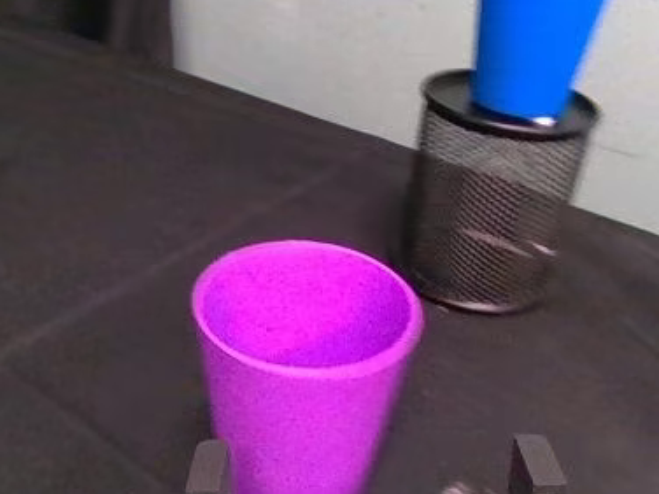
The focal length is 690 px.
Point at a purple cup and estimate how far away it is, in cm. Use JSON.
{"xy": [309, 324], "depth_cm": 23.1}
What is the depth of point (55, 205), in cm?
39.2
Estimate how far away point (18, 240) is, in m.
0.357
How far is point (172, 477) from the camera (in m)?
0.235
